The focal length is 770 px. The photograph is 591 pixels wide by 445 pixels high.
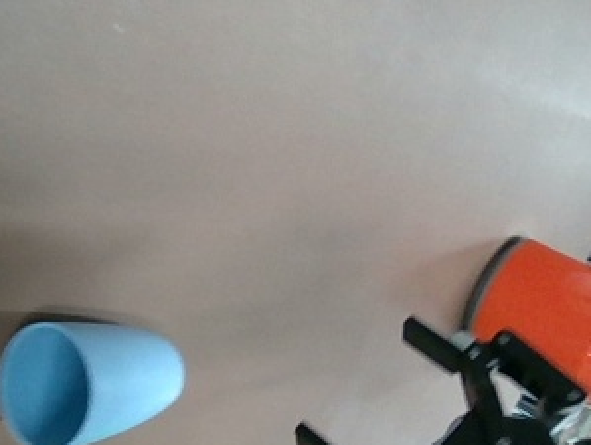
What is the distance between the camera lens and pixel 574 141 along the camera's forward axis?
1148 millimetres

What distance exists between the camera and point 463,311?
3.509ft

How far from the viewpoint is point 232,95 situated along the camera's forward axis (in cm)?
53.0

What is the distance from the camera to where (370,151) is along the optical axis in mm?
704

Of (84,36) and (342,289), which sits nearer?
(84,36)

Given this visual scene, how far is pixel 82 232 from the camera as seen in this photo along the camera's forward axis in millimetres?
467

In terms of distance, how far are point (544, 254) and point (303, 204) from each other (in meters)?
0.535

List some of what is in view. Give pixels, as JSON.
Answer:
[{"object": "cup", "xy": [89, 384]}]

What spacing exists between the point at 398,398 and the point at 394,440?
0.093 meters

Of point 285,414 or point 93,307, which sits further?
point 285,414

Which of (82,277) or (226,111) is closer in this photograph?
(82,277)

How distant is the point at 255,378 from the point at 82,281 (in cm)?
26.5

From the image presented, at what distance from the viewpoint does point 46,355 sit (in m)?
0.457

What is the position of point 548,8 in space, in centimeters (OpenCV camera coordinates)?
(27.8, -23.4, 88.7)

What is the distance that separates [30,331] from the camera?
43.9 centimetres

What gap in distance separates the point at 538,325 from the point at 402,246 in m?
0.289

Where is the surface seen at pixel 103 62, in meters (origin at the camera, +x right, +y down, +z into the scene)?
(-0.108, -0.089, 0.433)

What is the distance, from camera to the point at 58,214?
17.61 inches
